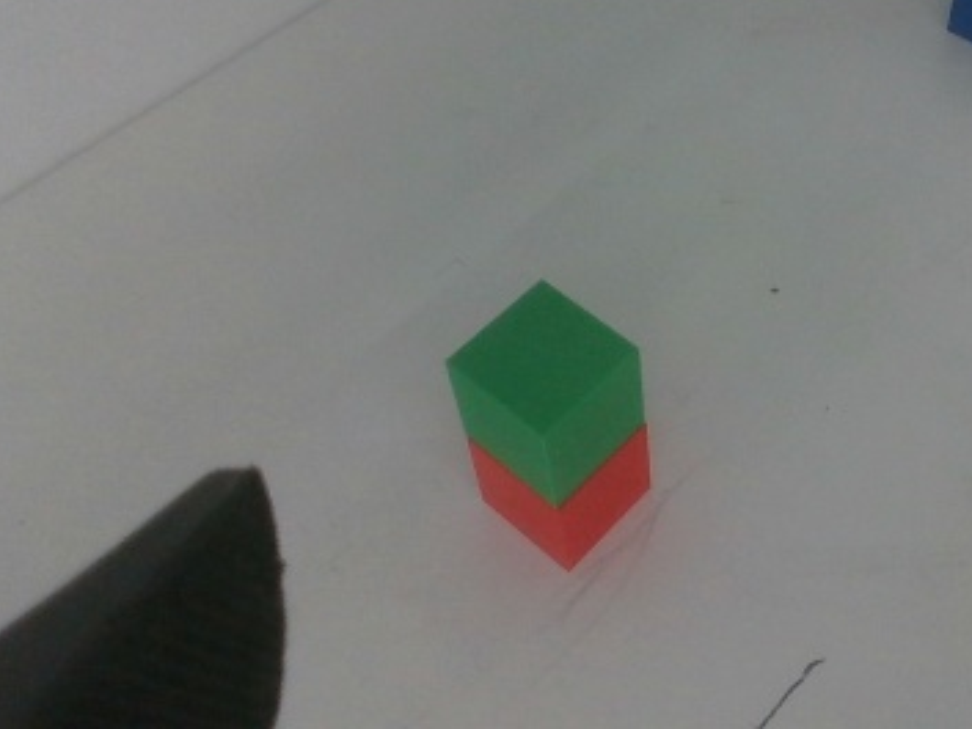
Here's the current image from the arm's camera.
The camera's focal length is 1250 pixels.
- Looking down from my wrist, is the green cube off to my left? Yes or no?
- Yes
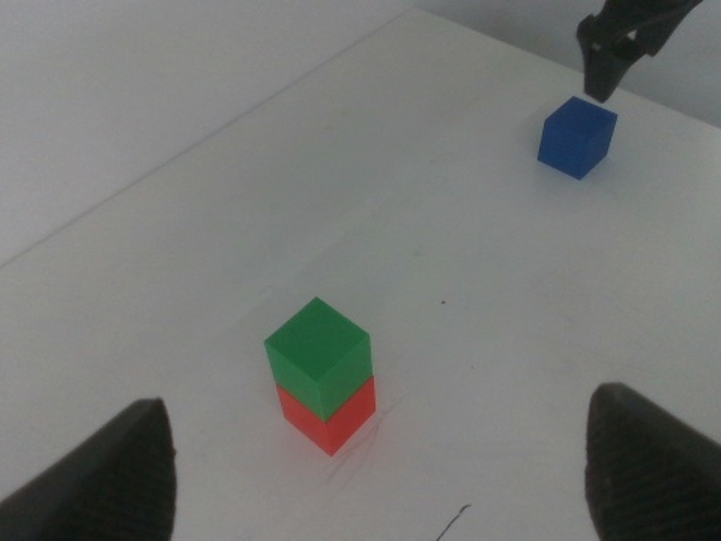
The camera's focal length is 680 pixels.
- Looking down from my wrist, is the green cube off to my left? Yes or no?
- Yes
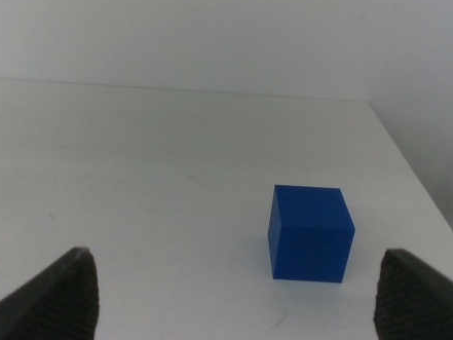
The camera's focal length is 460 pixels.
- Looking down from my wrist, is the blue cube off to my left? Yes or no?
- No
